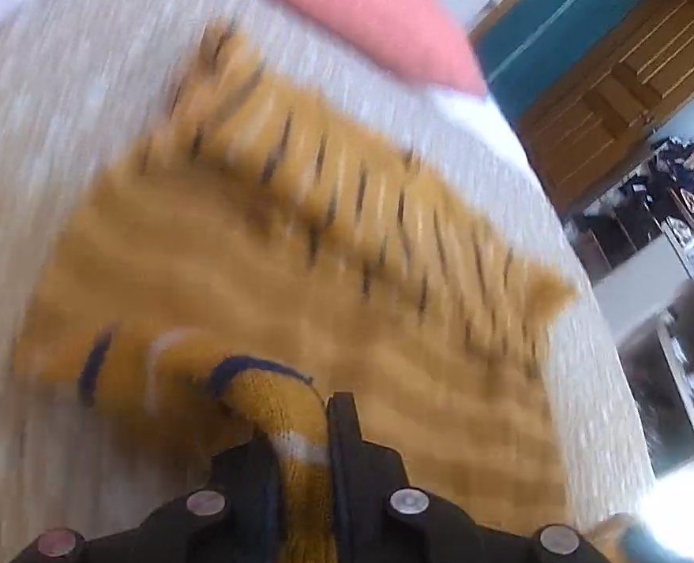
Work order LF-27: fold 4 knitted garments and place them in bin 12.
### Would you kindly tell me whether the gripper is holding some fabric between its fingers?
Yes, it is

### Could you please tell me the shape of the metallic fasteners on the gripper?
Round, like small discs

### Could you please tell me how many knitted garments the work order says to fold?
4 garments

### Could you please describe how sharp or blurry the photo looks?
Noticeably blurry, as if from motion

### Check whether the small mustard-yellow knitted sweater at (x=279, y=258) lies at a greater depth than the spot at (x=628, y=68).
No.

